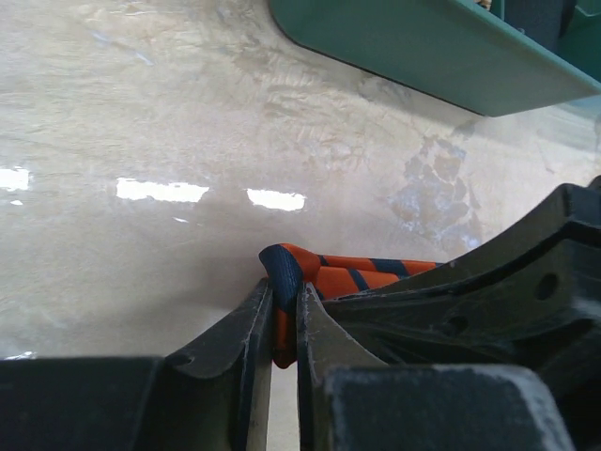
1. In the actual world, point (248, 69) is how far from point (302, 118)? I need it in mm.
roughly 39 mm
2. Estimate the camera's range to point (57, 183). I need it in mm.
Roughly 145 mm.
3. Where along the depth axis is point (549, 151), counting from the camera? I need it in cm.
Somewhere near 35.2 cm.
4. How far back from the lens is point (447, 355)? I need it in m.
Maybe 0.122 m.
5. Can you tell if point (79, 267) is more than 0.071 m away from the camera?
Yes.
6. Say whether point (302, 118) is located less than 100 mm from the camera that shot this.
No.
